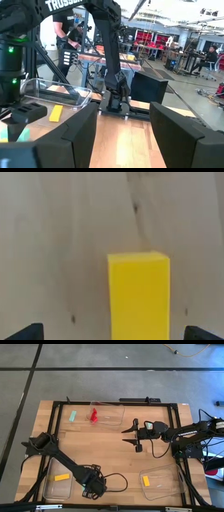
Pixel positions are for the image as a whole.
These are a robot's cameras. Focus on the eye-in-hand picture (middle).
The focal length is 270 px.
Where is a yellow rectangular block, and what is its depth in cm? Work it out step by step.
Location: (138, 308)
Endpoints: (111, 313), (169, 310)
Apparent span = sqrt((169 - 111)^2 + (313 - 310)^2) = 58 px
Actual span: about 3.1 cm
Depth = focal length * actual span / apparent span = 270 * 3.1 / 58 = 14.4 cm
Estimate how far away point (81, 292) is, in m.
0.172
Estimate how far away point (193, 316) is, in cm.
17.7
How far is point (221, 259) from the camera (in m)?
0.169
